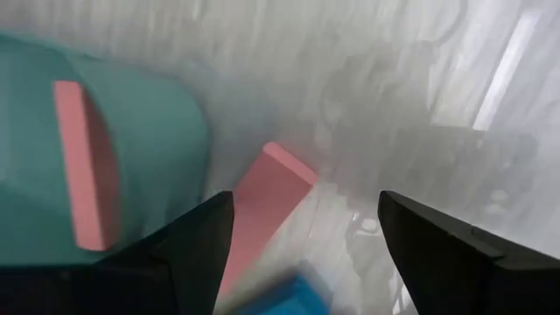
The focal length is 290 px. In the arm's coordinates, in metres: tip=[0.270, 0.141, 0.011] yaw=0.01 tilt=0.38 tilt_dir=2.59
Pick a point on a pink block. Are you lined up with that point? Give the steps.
Pink block: pixel (262, 206)
Going straight down, the gripper lands at: (316, 193)
Gap right in the picture ≈ -0.019 m
Gap up in the picture ≈ -0.003 m
Picture right, in the arm's axes = (cos(yaw), sin(yaw)) = (cos(0.01), sin(0.01)) = (1.000, 0.010)
Picture up, in the arm's axes = (-sin(yaw), cos(yaw)) = (-0.010, 1.000)
Move = gap right · picture right + gap up · picture up = -0.019 · (1.000, 0.010) + (-0.003) · (-0.010, 1.000) = (-0.019, -0.003) m
Goal = tip + move = (0.270, 0.141) + (-0.019, -0.003) = (0.251, 0.138) m
Length of the move = √((-0.019)² + (-0.003)²) = 0.019 m
Lined up (within 0.02 m)? 0.019 < 0.02, so yes
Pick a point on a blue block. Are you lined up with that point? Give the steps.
Blue block: pixel (280, 297)
Going straight down, the gripper lands at: (316, 193)
Gap right in the picture ≈ -0.014 m
Gap up in the picture ≈ -0.050 m
Picture right, in the arm's axes = (cos(yaw), sin(yaw)) = (cos(0.01), sin(0.01)) = (1.000, 0.010)
Picture up, in the arm's axes = (-sin(yaw), cos(yaw)) = (-0.010, 1.000)
Move = gap right · picture right + gap up · picture up = -0.014 · (1.000, 0.010) + (-0.050) · (-0.010, 1.000) = (-0.013, -0.050) m
Goal = tip + move = (0.270, 0.141) + (-0.013, -0.050) = (0.257, 0.091) m
Length of the move = √((-0.013)² + (-0.050)²) = 0.052 m
Lined up (within 0.02 m)? 0.052 ≥ 0.02, so no
